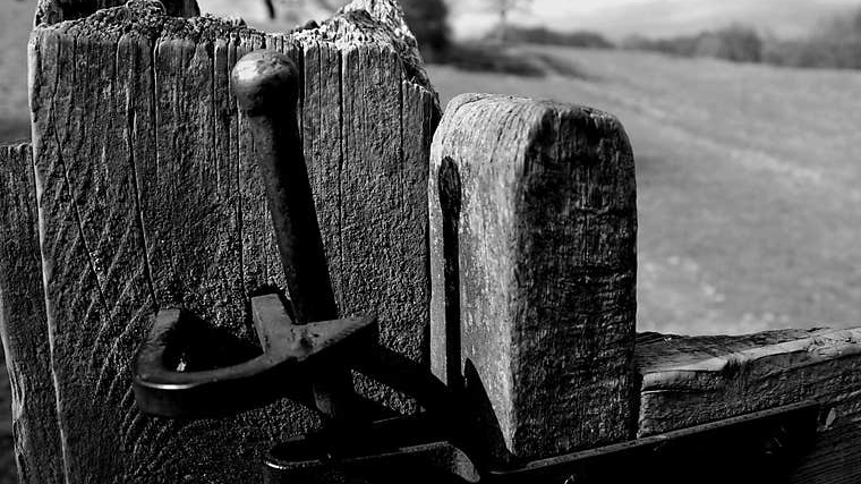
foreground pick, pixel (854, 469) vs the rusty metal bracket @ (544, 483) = The rusty metal bracket @ (544, 483)
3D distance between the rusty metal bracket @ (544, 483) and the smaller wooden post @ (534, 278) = 11.3 cm
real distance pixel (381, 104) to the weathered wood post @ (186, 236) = 12.3 cm
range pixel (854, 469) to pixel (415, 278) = 31.5 cm
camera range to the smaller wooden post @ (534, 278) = 57.4 cm
